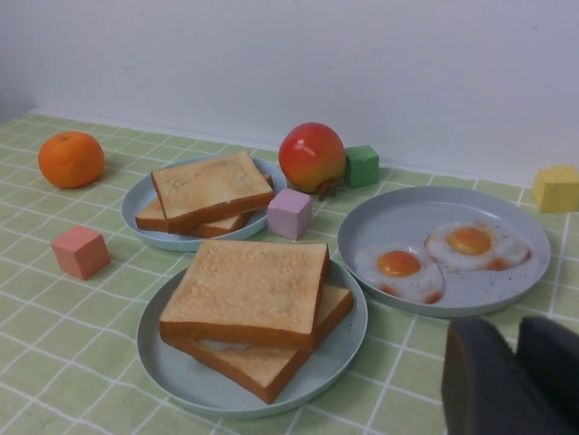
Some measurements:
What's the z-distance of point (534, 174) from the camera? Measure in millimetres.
Approximately 604 mm
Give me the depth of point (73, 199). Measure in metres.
Approximately 0.696 m
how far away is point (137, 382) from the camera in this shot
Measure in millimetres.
Approximately 428 mm
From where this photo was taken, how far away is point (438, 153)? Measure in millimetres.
Approximately 646 mm
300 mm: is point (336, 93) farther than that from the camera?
Yes
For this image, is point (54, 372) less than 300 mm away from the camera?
No
